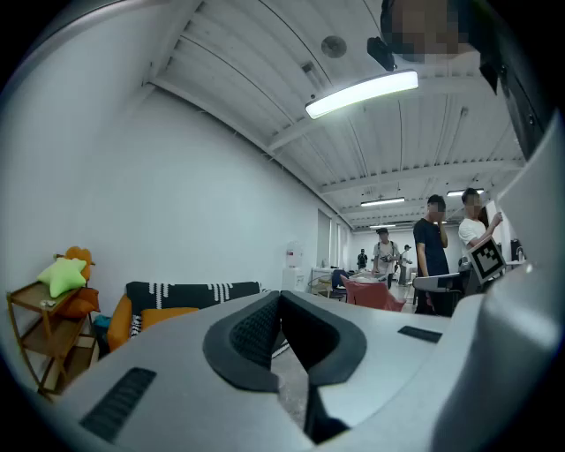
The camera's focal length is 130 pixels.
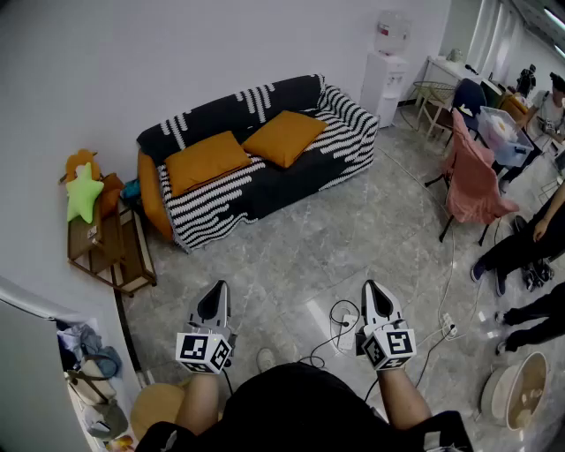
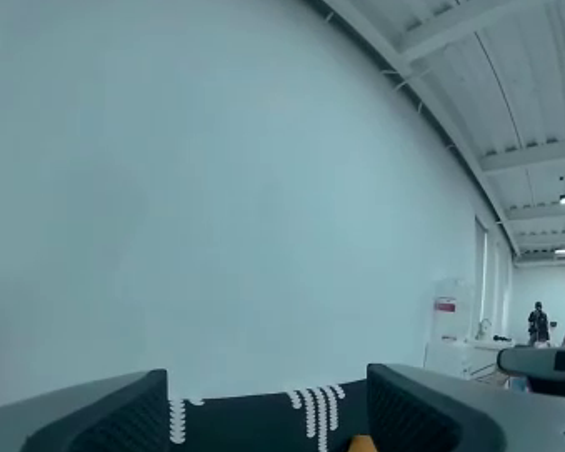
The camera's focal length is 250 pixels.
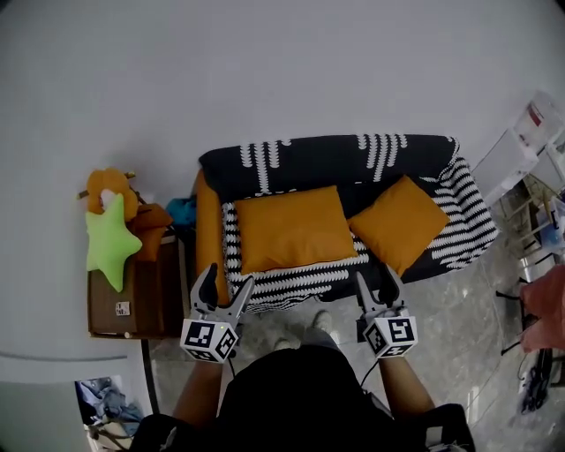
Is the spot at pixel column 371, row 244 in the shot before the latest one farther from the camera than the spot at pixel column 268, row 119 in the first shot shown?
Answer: No.
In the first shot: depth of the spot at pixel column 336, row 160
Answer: 2.26 m.
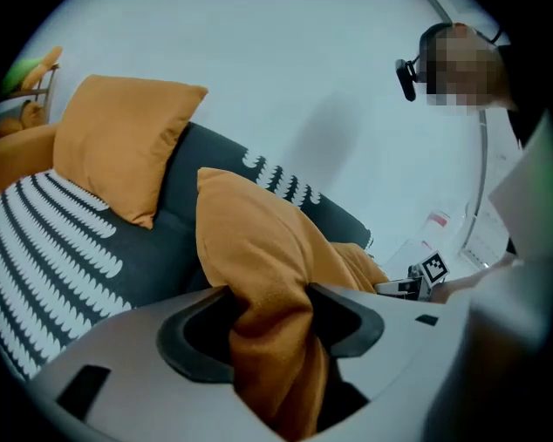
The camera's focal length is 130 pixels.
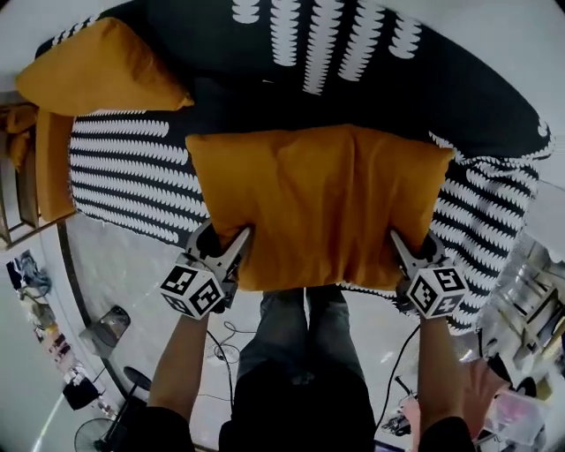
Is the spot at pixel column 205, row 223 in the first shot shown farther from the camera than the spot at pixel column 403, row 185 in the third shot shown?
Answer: No.
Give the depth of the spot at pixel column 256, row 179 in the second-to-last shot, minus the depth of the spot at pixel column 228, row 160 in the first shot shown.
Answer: -1.20 m.
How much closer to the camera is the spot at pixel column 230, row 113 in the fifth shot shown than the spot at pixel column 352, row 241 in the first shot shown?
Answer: 4.60 m.
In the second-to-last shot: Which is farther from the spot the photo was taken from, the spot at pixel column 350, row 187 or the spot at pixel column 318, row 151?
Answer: The spot at pixel column 350, row 187.
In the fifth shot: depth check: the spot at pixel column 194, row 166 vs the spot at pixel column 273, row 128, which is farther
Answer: The spot at pixel column 273, row 128.
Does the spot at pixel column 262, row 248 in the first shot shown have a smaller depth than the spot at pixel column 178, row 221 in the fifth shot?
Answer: No.
